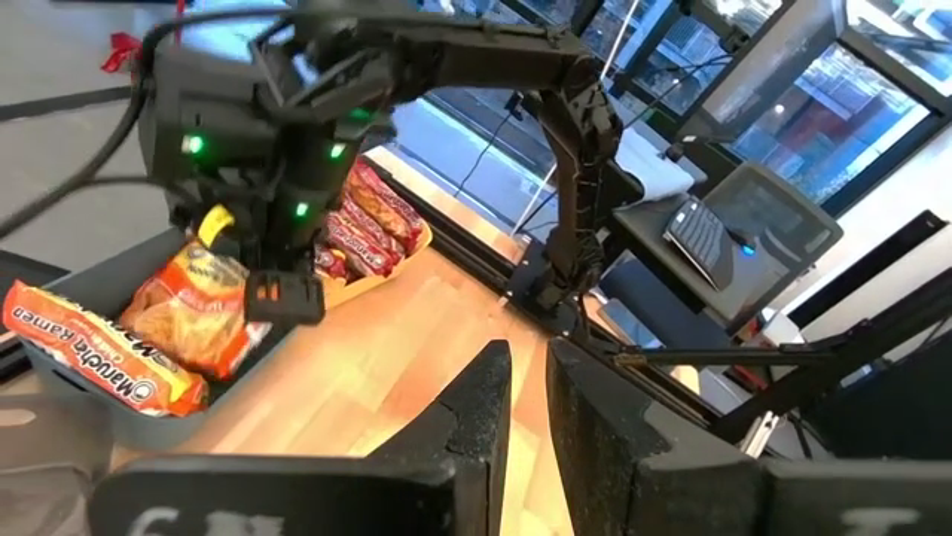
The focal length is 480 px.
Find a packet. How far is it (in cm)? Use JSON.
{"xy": [195, 304], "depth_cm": 40.5}
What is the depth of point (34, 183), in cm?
146.0
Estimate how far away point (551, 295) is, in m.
0.757
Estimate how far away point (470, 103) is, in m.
3.419
